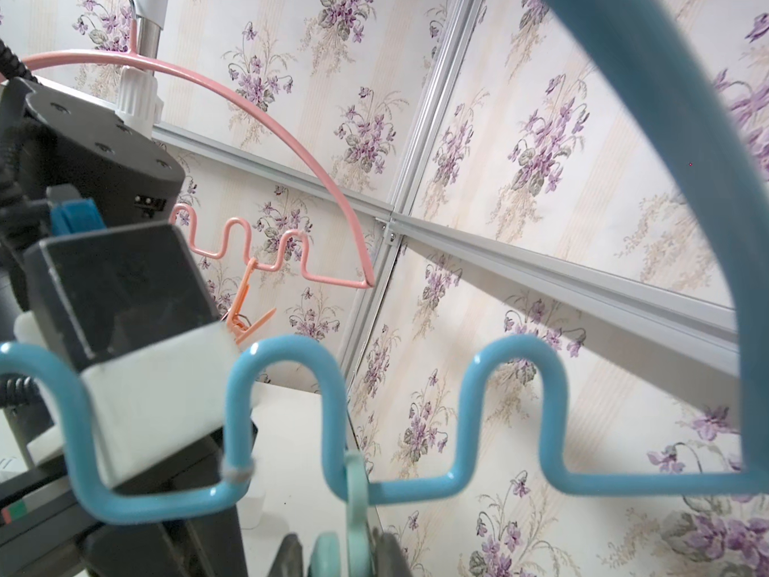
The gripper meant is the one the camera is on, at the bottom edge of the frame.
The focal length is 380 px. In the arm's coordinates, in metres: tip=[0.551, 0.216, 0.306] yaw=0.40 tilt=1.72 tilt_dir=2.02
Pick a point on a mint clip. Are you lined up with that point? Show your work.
Mint clip: at (355, 516)
Going straight down, the gripper lands at: (337, 555)
Gap right in the image ~ -0.003 m
Gap up in the image ~ -0.011 m (as if seen from straight overhead; perspective puts the point's pixel above the landing spot)
Image right, in the arm's axes = (cos(yaw), sin(yaw)) = (cos(0.40), sin(0.40)) = (0.921, 0.389)
Image up, in the arm's axes = (-sin(yaw), cos(yaw)) = (-0.389, 0.921)
Move = gap right * image right + gap up * image up = -0.003 * (0.921, 0.389) + (-0.011) * (-0.389, 0.921) = (0.002, -0.011) m
Target = tip + move = (0.551, 0.216) + (0.002, -0.011) = (0.553, 0.205) m
Distance to move = sqrt(0.002**2 + (-0.011)**2) = 0.011 m
Lined up (within 0.02 m)? 0.011 < 0.02, so yes
